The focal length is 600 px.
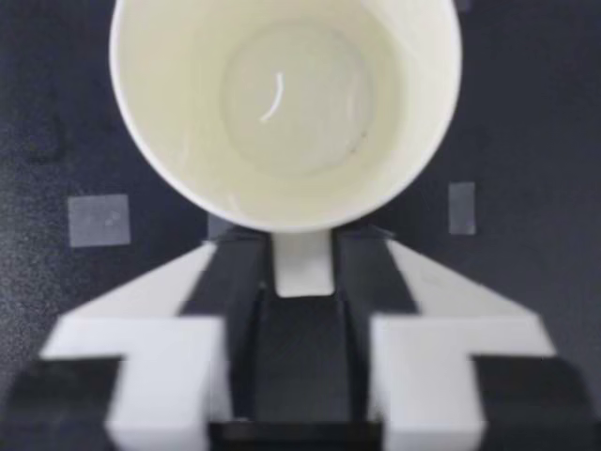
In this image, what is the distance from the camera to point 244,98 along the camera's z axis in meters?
0.211

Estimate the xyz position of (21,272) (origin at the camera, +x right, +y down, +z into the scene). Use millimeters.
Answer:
(-105, 15, 226)

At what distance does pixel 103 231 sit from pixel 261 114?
0.073m

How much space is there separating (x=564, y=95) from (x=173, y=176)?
0.153m

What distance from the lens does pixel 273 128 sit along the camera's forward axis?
0.700 ft

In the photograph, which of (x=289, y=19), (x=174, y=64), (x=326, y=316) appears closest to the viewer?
(x=174, y=64)

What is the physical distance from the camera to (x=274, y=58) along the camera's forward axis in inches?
8.24

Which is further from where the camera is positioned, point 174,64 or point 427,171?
point 427,171

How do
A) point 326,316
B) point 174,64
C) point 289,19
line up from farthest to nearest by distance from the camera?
point 326,316, point 289,19, point 174,64

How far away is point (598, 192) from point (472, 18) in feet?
0.257

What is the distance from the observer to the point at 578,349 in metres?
0.224

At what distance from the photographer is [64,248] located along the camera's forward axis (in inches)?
8.85

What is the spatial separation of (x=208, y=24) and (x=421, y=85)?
0.216 feet

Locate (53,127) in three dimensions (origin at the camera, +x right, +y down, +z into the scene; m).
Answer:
(-0.090, -0.039, 0.220)

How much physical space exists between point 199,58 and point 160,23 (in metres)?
0.029

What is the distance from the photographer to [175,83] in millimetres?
163

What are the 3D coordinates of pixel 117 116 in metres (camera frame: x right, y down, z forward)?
(-0.066, -0.043, 0.219)

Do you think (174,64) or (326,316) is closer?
(174,64)

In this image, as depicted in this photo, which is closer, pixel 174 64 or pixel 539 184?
pixel 174 64

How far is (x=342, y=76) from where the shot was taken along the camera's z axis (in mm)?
210

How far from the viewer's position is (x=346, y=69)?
0.686 ft

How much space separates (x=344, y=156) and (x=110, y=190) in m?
0.087

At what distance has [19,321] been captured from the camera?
0.748 feet
